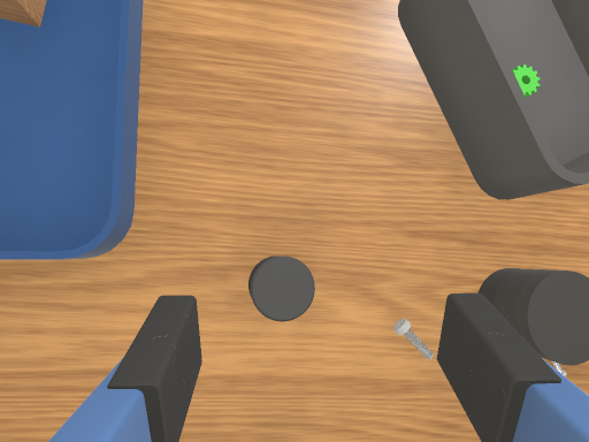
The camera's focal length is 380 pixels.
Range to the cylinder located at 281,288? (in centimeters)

About 21.9 cm.

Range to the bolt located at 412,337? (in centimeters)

About 25.8 cm.

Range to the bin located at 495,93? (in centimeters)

About 23.3 cm.

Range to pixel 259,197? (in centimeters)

About 25.9 cm.

